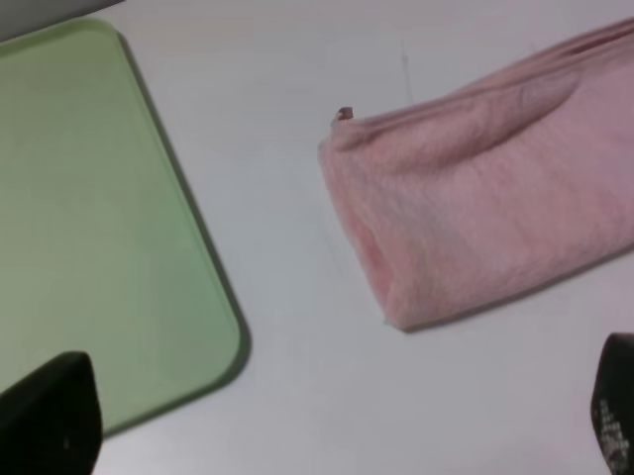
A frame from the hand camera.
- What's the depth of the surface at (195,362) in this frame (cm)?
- It's 40.7 centimeters away.
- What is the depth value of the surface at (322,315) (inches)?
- It's 16.6 inches away.
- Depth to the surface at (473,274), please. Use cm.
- Roughly 41.6 centimeters.
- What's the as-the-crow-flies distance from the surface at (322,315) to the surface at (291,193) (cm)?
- Best guess: 10.3 centimeters.
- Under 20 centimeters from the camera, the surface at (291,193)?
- no
